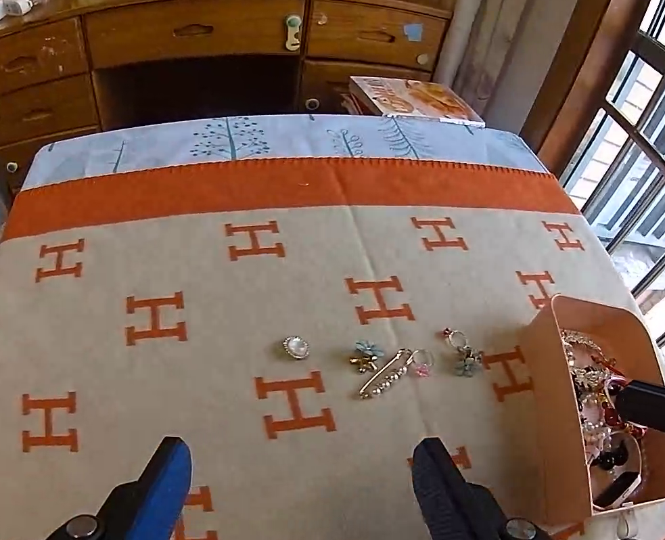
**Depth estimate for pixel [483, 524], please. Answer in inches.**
It's roughly 2.9 inches from the lens.

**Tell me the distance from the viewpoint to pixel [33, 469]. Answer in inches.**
Looks like 7.8 inches.

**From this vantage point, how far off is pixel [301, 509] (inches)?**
Close to 8.7 inches.

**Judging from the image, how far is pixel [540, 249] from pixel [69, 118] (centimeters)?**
approx 104.6 centimeters

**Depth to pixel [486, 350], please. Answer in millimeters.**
Approximately 316 millimeters.

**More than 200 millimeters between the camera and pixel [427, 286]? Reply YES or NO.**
YES

